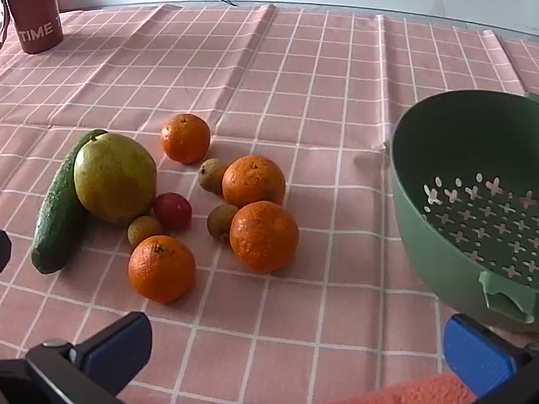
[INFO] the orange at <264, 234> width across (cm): 4.4
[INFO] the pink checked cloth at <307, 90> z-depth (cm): 47.4
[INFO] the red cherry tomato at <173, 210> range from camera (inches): 12.6
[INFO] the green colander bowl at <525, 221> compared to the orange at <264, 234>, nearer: orange
